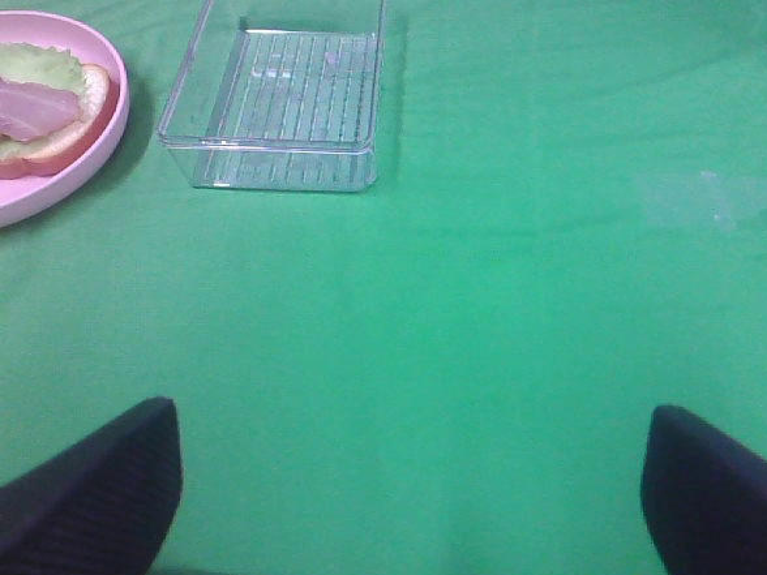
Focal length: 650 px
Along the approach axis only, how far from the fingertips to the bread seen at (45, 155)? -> 322 mm
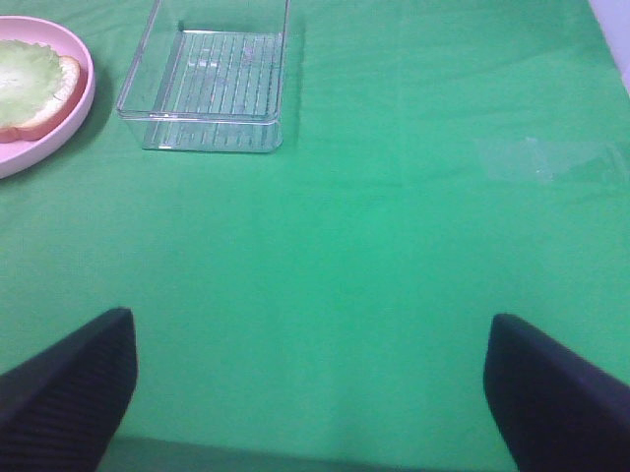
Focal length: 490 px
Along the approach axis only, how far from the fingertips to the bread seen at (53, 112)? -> 332 mm
